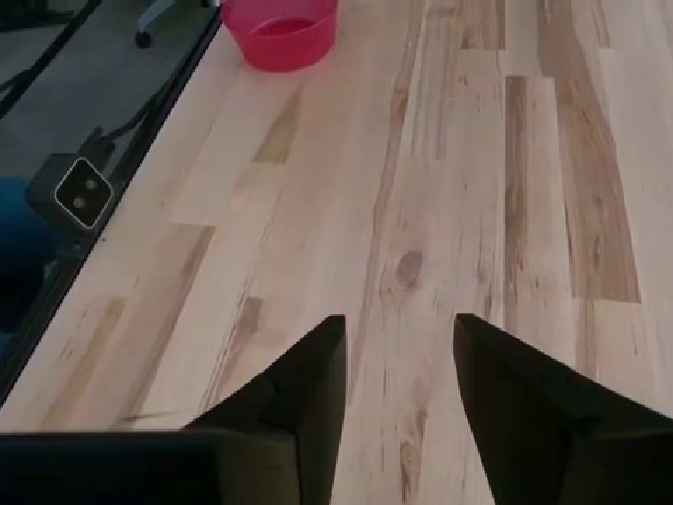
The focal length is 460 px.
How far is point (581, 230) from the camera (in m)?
0.334
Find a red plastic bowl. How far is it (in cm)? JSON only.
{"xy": [303, 35], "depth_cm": 43.7}
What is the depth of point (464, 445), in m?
0.262
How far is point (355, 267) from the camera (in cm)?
33.3
